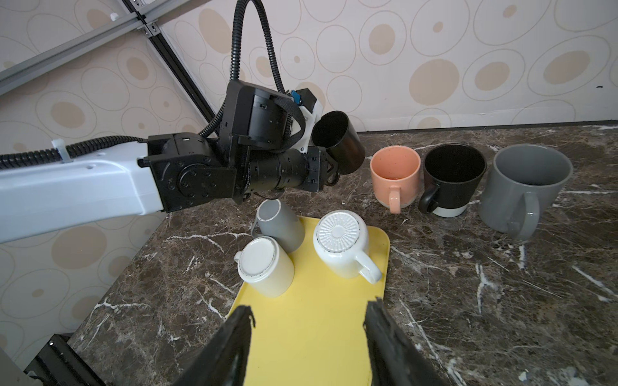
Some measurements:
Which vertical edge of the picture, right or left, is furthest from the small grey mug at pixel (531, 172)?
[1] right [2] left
[2]
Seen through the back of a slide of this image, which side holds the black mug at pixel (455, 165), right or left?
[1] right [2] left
[2]
